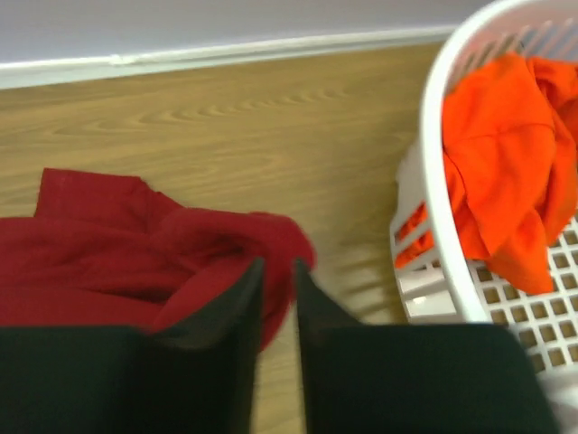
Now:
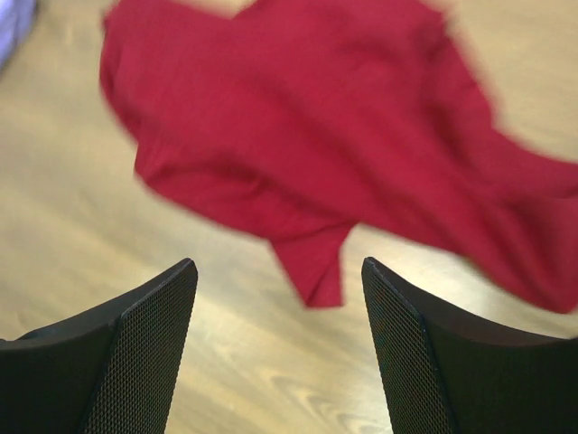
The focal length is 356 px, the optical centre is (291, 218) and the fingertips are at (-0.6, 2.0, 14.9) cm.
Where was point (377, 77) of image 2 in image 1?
[109, 262]
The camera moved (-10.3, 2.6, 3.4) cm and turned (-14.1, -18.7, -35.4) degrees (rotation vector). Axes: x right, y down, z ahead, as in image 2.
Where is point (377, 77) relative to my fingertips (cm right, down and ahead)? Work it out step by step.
Match in image 1: (109, 262)
Lens distortion: small
Corrected for the turn = (109, 262) rotated by (14.1, 18.7, 35.4) degrees = (262, 106)
Disparity in x = 262 - 377 = -115 px
Pixels from centre = 262 - 291 = -29 px
Depth = (focal length × move right - pixels from centre × move ahead) / disparity = (356 × (-10.3) - (-29) × 3.4) / (-115) = (-3666.8 - (-98.6)) / (-115) = -3568.2 / (-115) = 31.0 cm
Right of the camera ≈ 7.6 cm
Down from the camera ≈ -12.4 cm
Offset = (right, down, depth) - fingertips = (7.6, -12.4, 31.0) - (-0.6, 2.0, 14.9) = (8.2, -14.4, 16.1) cm
Would closing now pinch that exact spot? no
